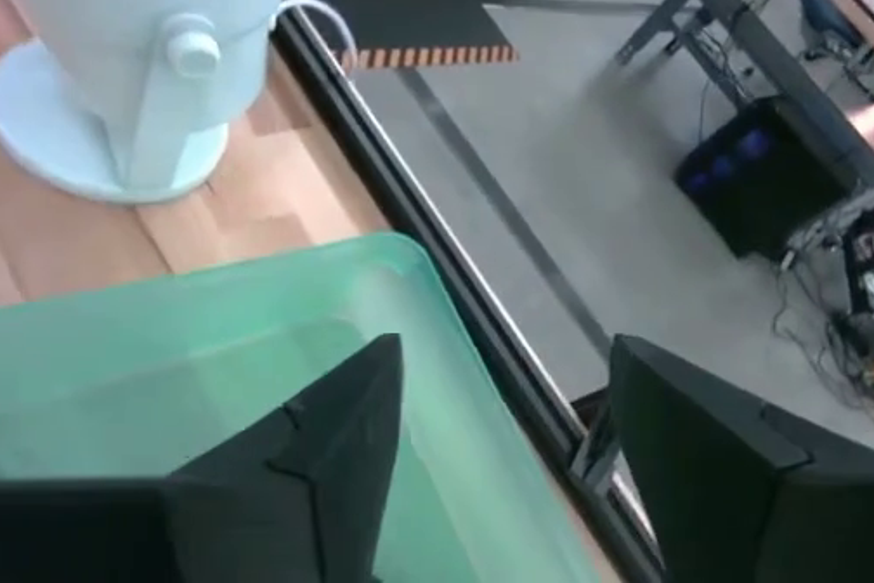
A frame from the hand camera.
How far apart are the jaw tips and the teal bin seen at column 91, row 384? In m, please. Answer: Approximately 0.198 m.
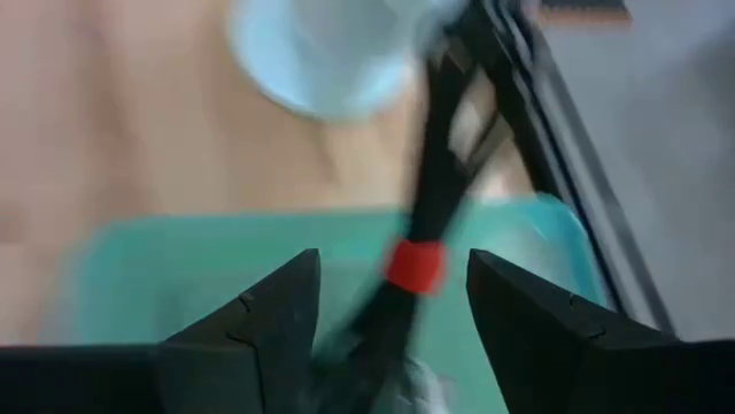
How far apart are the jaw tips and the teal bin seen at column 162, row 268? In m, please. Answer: Approximately 0.122 m.
